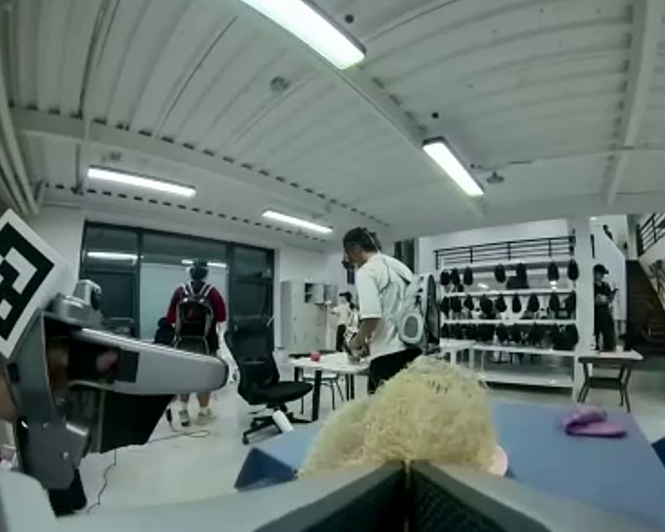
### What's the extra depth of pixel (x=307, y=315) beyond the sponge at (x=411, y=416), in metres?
Around 5.04 metres.

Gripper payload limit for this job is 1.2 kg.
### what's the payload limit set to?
1.2 kg

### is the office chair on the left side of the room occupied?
No, it's empty.

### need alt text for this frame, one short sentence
Gripper-camera view of a frizzy pale-yellow clump on a blue surface, with people in a bright workshop behind.

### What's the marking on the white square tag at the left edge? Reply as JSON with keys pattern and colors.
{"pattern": "blocky fiducial-style marker", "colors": ["black", "white"]}

